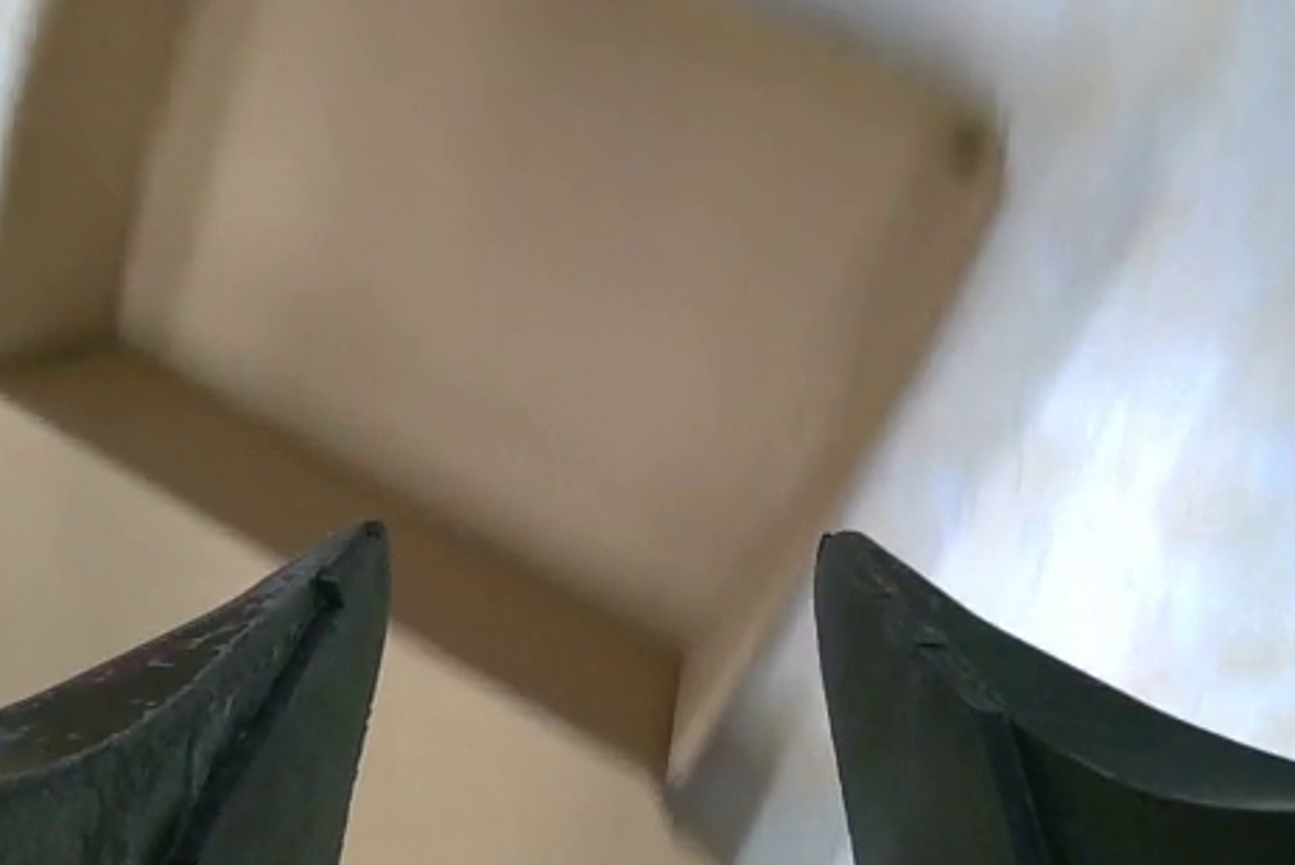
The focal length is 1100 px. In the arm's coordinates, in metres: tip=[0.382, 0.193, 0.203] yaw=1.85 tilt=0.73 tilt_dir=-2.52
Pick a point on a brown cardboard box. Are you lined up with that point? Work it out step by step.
Brown cardboard box: at (429, 216)
Spot straight below the gripper: (785, 358)
Gap right in the image ≈ -0.118 m
Gap up in the image ≈ 0.040 m
Image right, in the arm's axes = (cos(yaw), sin(yaw)) = (cos(1.85), sin(1.85)) = (-0.276, 0.961)
Image up, in the arm's axes = (-sin(yaw), cos(yaw)) = (-0.961, -0.276)
Move = gap right * image right + gap up * image up = -0.118 * (-0.276, 0.961) + 0.040 * (-0.961, -0.276) = (-0.006, -0.124) m
New position = tip + move = (0.382, 0.193) + (-0.006, -0.124) = (0.376, 0.069) m
Distance to move = sqrt((-0.006)^2 + (-0.124)^2) = 0.124 m
Lined up (within 0.02 m)? 0.124 >= 0.02, so no
